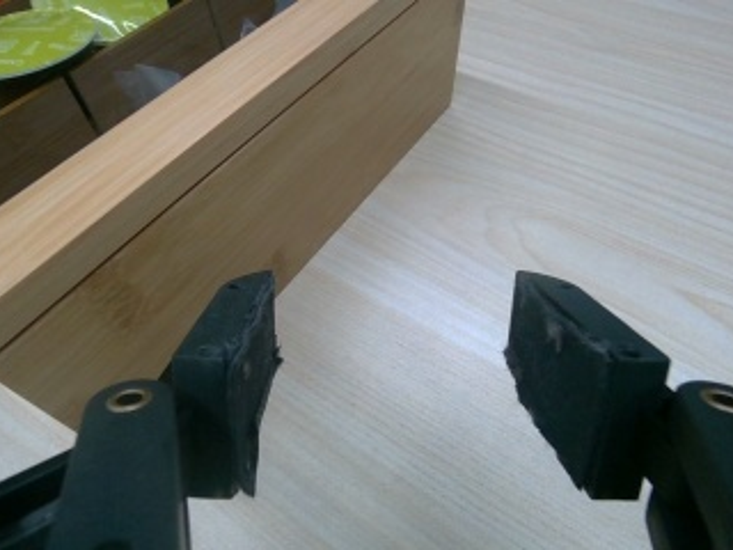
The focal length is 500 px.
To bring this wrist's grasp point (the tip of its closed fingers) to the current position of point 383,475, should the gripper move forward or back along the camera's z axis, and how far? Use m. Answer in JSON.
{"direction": "forward", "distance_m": 0.049}

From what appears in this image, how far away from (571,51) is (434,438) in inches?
9.95

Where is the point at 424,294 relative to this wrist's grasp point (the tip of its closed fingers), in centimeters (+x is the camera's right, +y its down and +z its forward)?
(1.8, 0.1, 8.9)

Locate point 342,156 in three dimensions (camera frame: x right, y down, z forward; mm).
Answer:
(-9, -47, 197)

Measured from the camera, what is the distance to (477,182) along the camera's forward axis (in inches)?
9.38

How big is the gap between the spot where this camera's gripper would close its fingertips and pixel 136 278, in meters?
0.069

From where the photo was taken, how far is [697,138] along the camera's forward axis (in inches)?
9.96

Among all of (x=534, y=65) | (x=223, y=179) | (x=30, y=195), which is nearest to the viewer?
(x=30, y=195)

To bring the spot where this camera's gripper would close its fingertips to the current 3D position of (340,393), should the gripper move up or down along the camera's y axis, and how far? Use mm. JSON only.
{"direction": "down", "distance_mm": 36}

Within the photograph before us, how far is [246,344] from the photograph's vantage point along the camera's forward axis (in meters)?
0.076

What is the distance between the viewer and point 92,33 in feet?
0.569

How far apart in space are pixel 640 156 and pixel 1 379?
0.268 m

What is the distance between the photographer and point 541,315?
8.8 centimetres

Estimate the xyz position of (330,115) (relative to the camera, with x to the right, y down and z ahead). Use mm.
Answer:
(-13, -57, 177)

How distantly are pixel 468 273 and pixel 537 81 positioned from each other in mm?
145

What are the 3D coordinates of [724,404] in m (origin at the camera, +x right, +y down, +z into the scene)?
(0.047, 0.017, 0.067)

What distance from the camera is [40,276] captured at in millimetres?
106

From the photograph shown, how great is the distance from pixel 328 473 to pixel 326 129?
0.387 feet

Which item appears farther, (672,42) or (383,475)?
(672,42)

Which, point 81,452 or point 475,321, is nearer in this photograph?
point 81,452

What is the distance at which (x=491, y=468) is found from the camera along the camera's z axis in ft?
0.532

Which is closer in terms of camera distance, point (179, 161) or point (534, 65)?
point (179, 161)

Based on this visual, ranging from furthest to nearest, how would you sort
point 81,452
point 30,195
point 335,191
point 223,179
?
point 335,191
point 223,179
point 30,195
point 81,452

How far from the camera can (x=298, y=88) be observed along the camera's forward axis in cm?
15.3

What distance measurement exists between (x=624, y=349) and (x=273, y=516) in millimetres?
124

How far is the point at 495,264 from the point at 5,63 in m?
0.193

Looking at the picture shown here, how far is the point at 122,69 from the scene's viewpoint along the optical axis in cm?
18.3
